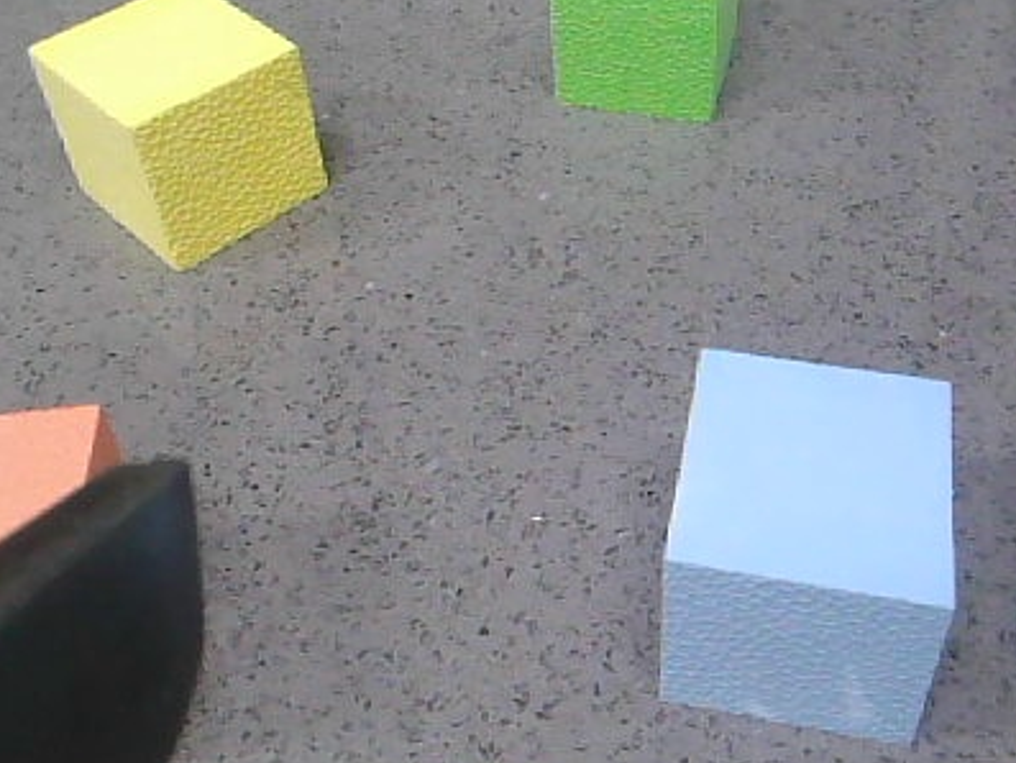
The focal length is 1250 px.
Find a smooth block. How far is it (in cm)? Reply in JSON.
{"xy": [807, 559], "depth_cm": 26.2}
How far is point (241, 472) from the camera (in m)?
0.35
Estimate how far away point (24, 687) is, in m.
0.07
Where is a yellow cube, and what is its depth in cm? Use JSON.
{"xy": [177, 98], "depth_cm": 38.2}
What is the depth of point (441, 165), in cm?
45.4
